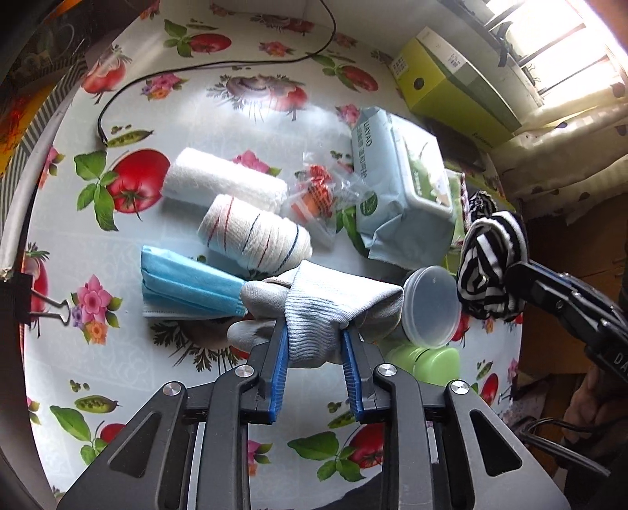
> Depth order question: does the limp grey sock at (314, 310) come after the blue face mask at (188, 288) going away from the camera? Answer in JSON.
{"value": false}
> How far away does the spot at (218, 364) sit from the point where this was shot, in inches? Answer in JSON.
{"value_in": 6.6}
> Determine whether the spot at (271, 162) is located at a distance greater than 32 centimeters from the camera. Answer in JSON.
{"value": false}
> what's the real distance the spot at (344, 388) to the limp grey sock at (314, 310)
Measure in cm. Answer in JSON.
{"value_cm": 13.5}
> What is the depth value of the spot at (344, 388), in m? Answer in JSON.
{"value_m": 0.200}
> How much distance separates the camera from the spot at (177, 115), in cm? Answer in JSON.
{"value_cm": 18.7}
